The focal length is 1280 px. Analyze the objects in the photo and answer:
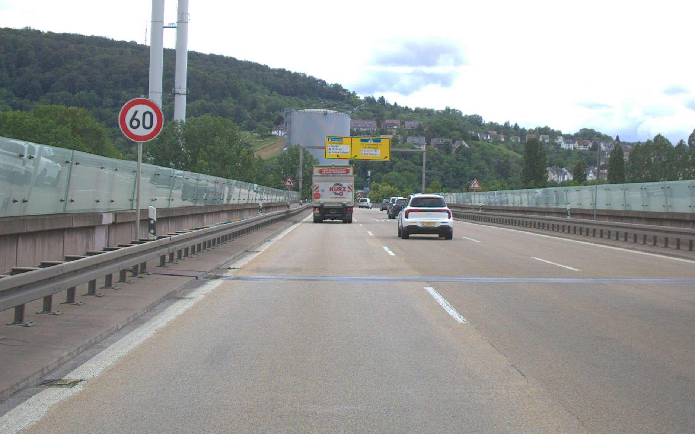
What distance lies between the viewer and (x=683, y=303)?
18.9m

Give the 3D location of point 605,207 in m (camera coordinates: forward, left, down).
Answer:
(48.83, -9.85, -0.35)

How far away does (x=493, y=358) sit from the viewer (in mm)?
12261

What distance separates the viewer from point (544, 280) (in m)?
24.0

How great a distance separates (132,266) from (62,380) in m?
6.93

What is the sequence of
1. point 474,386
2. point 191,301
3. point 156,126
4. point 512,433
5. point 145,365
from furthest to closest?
point 156,126
point 191,301
point 145,365
point 474,386
point 512,433

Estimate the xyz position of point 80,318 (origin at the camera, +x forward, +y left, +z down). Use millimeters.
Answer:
(14668, 3078, 1167)

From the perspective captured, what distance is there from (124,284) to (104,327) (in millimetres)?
5778

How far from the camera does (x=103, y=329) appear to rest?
45.2 ft

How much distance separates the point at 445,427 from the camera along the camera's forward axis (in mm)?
8644

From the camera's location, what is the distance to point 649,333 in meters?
14.7

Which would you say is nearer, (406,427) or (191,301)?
(406,427)

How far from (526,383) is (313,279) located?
1296 cm

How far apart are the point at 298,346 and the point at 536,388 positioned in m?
3.38

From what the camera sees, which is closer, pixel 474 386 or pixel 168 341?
pixel 474 386

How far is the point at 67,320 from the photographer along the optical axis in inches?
563

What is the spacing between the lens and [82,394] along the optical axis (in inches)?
390

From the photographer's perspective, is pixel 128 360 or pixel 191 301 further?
pixel 191 301

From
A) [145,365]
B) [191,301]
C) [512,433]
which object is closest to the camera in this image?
[512,433]

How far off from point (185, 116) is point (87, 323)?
7.68m

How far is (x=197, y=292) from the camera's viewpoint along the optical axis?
1997 centimetres

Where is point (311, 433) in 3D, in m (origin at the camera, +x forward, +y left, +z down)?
(8.34, 0.23, 1.41)

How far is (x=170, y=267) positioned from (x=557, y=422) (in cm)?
1642
